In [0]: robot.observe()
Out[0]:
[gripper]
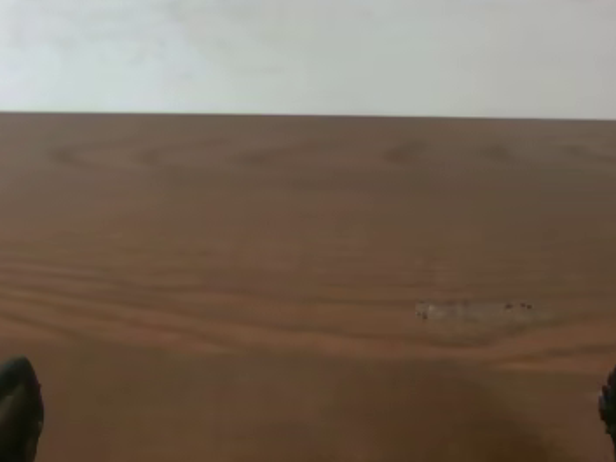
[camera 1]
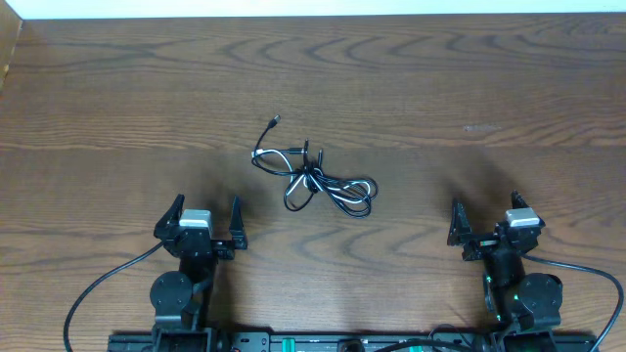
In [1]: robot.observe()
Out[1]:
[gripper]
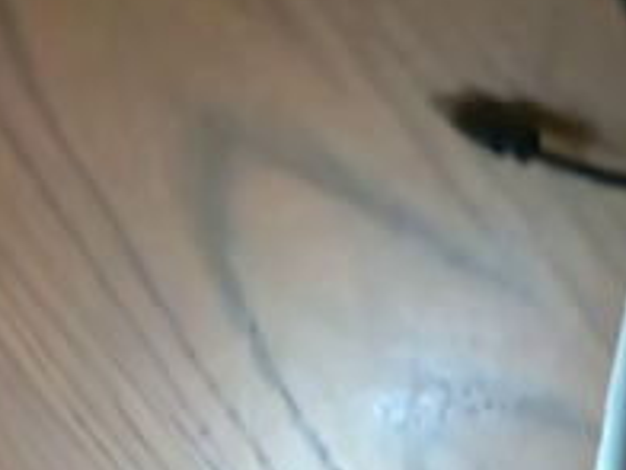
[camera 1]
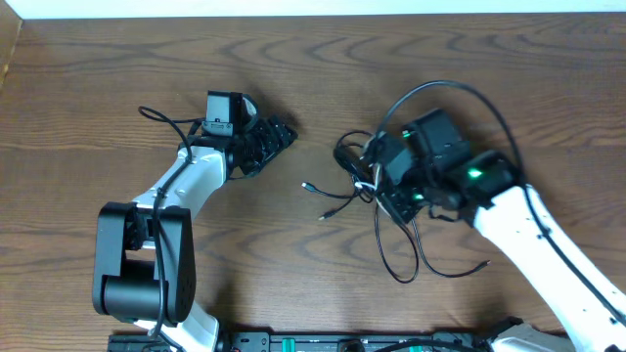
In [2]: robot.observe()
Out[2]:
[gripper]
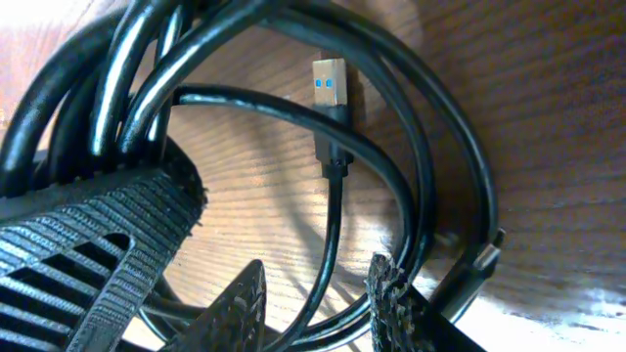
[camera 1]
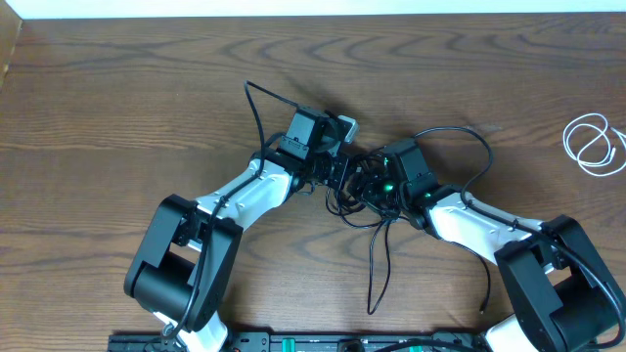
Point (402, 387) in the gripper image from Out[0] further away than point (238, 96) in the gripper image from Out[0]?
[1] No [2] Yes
[1] No
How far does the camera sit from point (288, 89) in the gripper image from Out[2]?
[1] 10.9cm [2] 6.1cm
[1] 10.9cm
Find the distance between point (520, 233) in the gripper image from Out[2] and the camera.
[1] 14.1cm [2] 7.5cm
[2] 7.5cm
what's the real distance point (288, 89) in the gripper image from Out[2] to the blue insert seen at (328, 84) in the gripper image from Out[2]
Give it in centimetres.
2.3cm
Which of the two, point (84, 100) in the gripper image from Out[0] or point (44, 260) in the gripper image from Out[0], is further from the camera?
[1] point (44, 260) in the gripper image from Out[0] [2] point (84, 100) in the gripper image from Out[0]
[2] point (84, 100) in the gripper image from Out[0]
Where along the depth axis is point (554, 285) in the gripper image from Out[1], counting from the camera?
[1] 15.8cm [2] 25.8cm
[2] 25.8cm
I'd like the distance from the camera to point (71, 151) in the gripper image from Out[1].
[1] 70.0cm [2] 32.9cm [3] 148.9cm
[2] 32.9cm
